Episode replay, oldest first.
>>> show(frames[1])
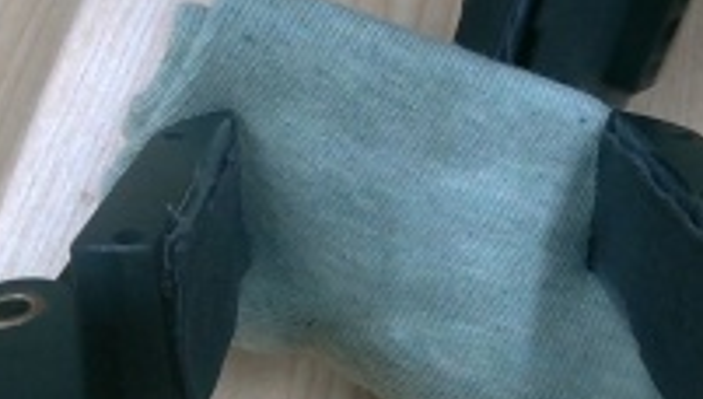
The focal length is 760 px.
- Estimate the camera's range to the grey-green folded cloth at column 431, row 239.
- approx. 9.0cm
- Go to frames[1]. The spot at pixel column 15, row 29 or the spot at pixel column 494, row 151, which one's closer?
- the spot at pixel column 494, row 151
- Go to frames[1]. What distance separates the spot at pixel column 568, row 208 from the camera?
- approx. 9.2cm
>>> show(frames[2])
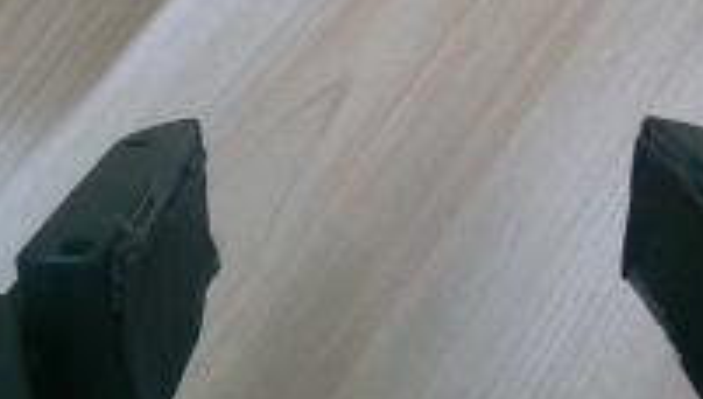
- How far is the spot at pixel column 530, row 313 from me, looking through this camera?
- approx. 18.2cm
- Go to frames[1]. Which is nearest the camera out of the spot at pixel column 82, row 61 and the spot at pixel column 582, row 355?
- the spot at pixel column 582, row 355
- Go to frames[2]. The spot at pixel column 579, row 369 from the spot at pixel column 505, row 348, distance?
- approx. 1.8cm
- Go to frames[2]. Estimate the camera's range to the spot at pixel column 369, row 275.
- approx. 18.1cm
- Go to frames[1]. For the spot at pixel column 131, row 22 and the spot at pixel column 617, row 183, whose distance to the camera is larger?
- the spot at pixel column 131, row 22
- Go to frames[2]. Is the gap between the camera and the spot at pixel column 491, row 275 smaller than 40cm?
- yes
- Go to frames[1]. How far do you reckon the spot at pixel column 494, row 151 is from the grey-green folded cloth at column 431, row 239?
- approx. 1.3cm
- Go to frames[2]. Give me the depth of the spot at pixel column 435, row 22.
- approx. 19.6cm
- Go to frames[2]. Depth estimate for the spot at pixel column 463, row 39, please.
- approx. 19.5cm
